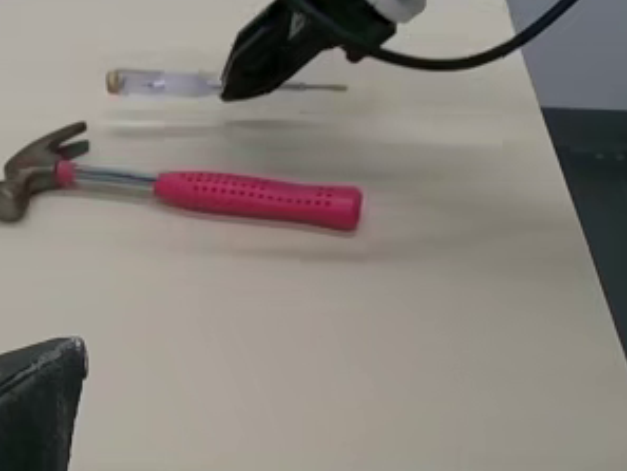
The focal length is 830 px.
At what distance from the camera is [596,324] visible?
1.160ft

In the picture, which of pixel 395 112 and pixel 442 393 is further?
pixel 395 112

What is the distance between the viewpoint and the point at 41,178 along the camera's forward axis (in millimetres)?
411

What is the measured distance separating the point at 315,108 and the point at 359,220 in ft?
0.348

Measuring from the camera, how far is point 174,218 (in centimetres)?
40.3

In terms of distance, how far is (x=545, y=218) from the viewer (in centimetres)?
41.1

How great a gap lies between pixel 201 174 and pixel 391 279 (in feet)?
0.357

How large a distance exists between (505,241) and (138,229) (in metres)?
0.175

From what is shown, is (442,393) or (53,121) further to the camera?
(53,121)

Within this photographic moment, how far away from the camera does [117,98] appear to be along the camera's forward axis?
0.490 m

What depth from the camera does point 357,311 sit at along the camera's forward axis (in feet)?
1.162

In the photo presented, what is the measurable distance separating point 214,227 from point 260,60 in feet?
0.307

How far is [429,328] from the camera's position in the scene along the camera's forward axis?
347mm

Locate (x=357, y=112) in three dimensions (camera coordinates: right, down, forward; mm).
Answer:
(26, -70, 482)

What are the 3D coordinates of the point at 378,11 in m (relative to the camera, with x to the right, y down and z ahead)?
(0.031, -0.104, 0.393)

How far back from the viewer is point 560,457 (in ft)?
0.967

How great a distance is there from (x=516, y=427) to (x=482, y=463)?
0.023 metres

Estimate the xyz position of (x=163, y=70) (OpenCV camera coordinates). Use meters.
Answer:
(-0.092, -0.101, 0.518)

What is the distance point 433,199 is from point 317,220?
64 millimetres

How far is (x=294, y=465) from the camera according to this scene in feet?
0.945
